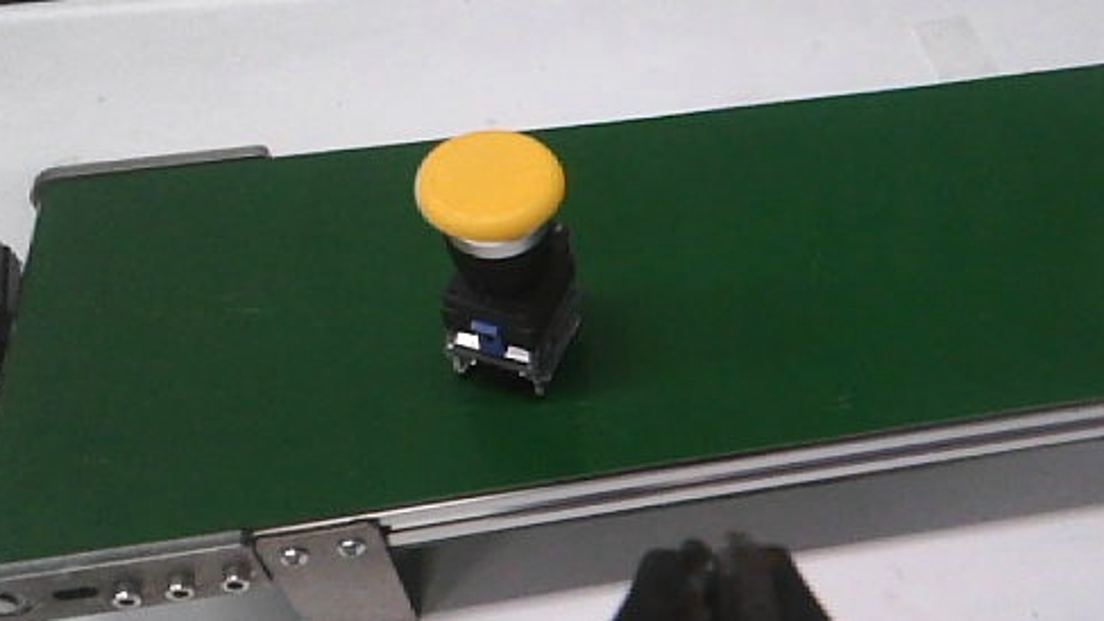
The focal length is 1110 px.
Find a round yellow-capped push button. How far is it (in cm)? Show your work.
Position in the image: (488, 184)
Edges: (415, 186), (565, 186)
Size in pixels = 565 − 415 = 150 px
Real size ≈ 3.8 cm
Depth = focal length × real size / size in pixels = 1110 × 3.8 / 150 = 28.1 cm
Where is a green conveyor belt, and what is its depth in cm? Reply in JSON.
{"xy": [814, 270], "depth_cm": 36.9}
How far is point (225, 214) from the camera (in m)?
0.38
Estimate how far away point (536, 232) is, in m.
0.29
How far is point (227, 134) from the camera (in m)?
0.50
